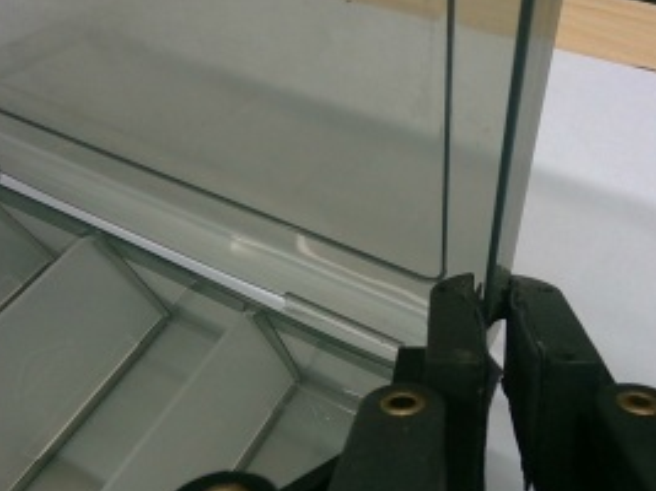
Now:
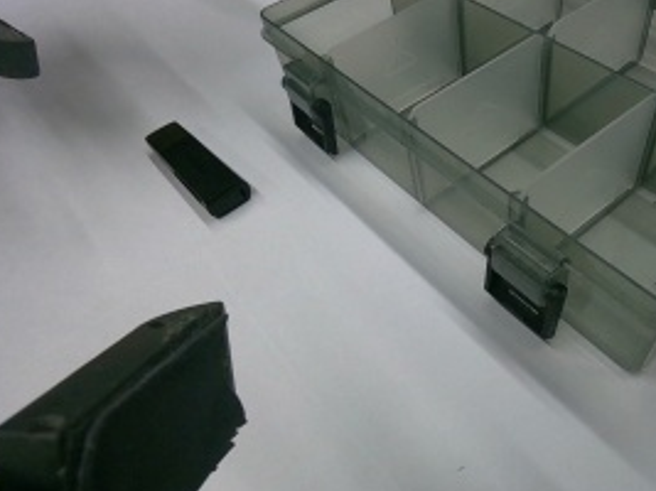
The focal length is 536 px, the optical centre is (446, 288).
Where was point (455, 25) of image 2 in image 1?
out of view
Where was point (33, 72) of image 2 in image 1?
out of view
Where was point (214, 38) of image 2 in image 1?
out of view
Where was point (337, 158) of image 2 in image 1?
out of view
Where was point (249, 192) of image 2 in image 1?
out of view
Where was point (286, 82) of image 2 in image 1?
out of view
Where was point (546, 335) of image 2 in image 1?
out of view
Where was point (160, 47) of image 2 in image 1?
out of view
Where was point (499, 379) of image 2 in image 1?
out of view
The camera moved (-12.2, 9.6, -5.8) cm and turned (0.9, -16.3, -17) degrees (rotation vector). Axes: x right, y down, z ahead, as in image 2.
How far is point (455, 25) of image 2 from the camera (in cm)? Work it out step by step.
In image 1: out of view, so can't triangulate
Depth: about 22.0 cm
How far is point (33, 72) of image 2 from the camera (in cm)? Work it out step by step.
In image 1: out of view, so can't triangulate
Depth: about 18.4 cm
